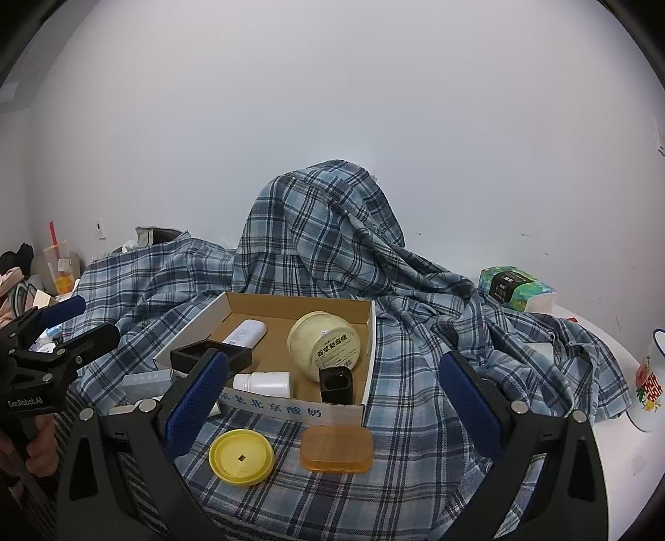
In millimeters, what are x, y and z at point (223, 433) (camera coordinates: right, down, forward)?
(-105, 151, 199)

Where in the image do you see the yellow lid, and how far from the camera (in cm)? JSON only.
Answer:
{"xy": [241, 458], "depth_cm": 17.0}

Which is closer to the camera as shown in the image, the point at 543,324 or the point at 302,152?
the point at 543,324

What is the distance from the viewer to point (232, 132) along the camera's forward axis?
0.479 meters

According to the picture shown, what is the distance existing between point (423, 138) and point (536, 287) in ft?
1.126

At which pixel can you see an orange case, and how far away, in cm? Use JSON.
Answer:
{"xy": [337, 450], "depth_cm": 17.4}

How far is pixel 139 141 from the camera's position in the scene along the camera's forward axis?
51.7 centimetres

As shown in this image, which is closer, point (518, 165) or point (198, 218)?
point (518, 165)

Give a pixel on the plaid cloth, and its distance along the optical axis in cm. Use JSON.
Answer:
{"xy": [333, 233], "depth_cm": 37.3}

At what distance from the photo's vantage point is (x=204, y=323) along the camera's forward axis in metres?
0.337

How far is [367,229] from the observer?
35.9 cm

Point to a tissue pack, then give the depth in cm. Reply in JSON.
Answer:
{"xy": [515, 289], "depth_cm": 34.4}

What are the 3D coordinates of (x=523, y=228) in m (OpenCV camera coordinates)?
(0.420, -0.108, 0.434)

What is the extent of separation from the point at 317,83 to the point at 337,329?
47.4 centimetres

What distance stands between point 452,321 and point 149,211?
2.627 feet

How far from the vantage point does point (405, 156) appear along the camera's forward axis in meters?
0.441

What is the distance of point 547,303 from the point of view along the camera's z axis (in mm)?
319

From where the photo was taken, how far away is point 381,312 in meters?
0.382

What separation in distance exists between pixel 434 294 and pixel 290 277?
22.5cm

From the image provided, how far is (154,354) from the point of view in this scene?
0.295 m

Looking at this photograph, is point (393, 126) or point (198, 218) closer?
point (393, 126)

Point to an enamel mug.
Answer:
(653, 387)
